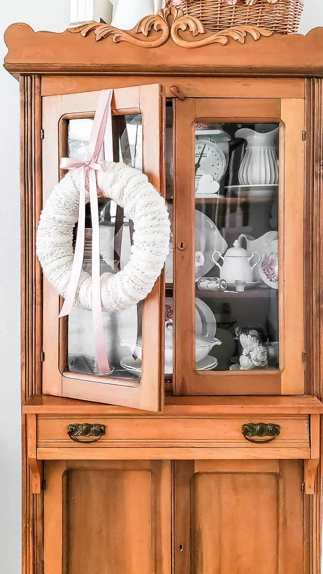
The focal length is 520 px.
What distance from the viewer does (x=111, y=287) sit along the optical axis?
1.35m

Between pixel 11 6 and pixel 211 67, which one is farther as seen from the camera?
pixel 11 6

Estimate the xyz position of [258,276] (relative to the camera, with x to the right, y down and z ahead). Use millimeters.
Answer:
(286, -30, 1526)

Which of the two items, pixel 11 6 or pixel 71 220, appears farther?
pixel 11 6

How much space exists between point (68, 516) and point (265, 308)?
832 mm

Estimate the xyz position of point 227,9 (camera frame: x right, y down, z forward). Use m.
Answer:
(0.18, -0.76, 1.40)

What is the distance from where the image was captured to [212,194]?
4.95 feet

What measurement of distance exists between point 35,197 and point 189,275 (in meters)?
0.49

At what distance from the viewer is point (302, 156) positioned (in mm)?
1457

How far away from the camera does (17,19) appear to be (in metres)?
1.85

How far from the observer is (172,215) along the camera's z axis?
4.83ft

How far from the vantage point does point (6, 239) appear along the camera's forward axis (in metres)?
1.91

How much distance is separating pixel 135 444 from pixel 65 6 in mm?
1524

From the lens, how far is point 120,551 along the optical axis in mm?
1507

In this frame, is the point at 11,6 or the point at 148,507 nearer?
the point at 148,507

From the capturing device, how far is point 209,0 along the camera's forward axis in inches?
55.0

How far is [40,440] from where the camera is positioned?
4.72ft

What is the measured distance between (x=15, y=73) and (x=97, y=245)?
0.55 m

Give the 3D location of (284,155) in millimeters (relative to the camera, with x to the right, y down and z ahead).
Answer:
(349, -374, 1459)

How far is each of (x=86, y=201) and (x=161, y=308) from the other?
365 millimetres

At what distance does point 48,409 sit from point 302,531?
0.81 m
